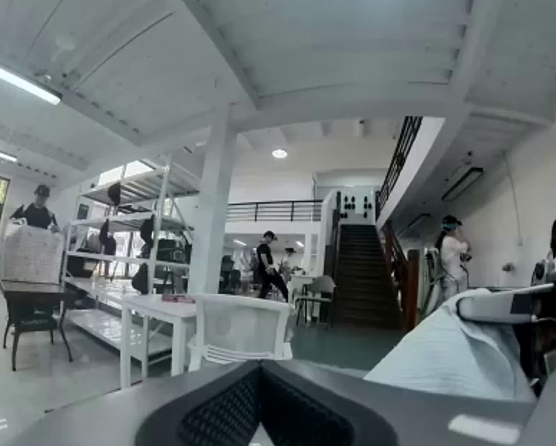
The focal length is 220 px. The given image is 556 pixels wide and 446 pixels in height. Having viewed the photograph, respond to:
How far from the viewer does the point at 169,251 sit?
6.282 feet

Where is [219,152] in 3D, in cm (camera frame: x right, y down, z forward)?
(-60.1, -75.4, 222.4)

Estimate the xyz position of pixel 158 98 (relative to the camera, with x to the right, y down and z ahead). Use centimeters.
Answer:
(-135.0, -150.7, 219.2)

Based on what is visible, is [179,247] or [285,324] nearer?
[285,324]

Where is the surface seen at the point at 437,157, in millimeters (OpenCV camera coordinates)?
(2105, -923, 2548)

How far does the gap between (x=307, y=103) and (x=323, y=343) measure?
2.665 meters

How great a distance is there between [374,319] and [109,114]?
16.972 feet

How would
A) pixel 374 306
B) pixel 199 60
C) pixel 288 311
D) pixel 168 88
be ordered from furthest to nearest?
pixel 374 306 > pixel 168 88 > pixel 199 60 > pixel 288 311

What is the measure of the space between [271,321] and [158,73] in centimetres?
251.6

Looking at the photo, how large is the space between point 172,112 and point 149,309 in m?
2.450

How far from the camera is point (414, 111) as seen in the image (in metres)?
1.901

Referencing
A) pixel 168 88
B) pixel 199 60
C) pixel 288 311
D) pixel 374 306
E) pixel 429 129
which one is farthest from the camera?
pixel 374 306

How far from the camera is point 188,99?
2282mm

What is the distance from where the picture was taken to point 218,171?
2.165 metres

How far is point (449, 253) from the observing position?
2.300 m

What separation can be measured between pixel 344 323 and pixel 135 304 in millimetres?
3368

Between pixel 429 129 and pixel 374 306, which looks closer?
pixel 429 129

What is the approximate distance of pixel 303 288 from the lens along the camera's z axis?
10.998ft

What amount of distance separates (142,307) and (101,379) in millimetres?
1001

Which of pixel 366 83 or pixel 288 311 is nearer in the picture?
pixel 288 311

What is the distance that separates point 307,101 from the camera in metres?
2.116

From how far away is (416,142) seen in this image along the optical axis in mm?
2938

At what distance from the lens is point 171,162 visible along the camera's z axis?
181.7 cm
